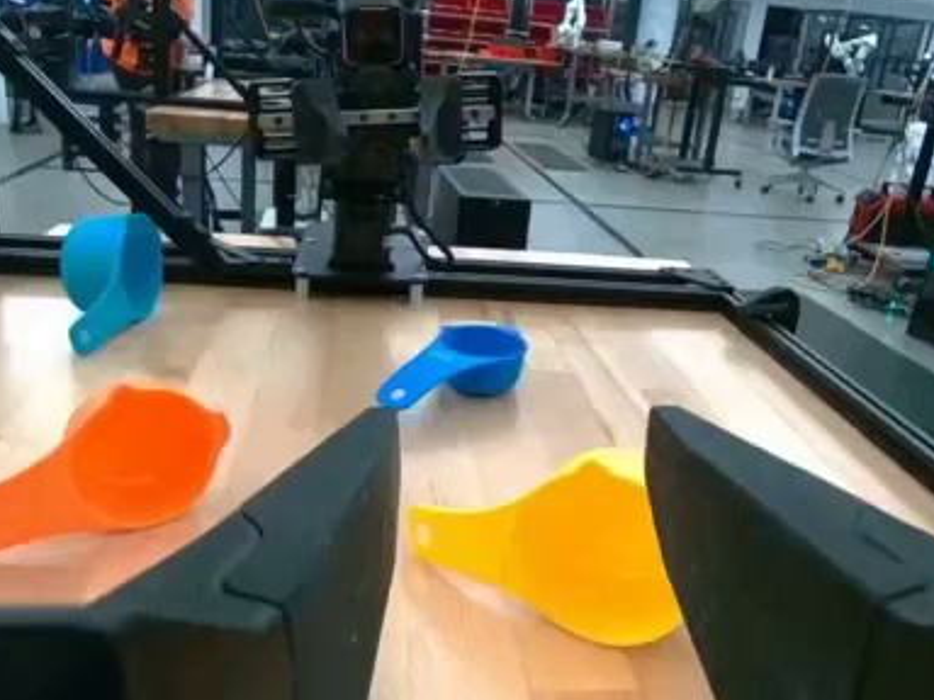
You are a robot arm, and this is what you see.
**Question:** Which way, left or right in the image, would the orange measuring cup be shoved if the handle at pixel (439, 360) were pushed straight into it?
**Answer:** Left

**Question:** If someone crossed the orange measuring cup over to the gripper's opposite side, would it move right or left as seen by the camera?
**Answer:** Right

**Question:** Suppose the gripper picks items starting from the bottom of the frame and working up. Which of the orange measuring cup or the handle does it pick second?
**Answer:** The handle

